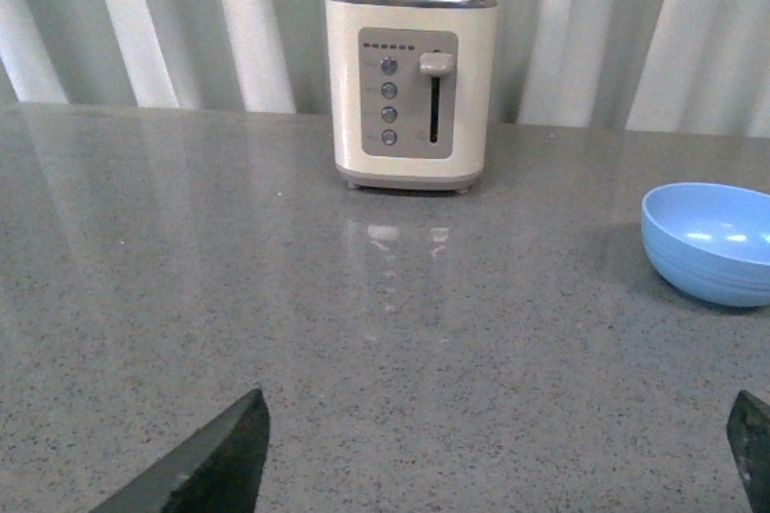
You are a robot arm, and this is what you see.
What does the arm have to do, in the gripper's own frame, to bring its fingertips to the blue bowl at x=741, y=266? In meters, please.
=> 0.179 metres right / 0.087 metres down / 0.229 metres forward.
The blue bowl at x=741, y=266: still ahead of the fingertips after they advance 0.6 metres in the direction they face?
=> No.
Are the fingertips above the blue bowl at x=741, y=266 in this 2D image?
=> No.
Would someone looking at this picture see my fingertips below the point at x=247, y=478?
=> No.
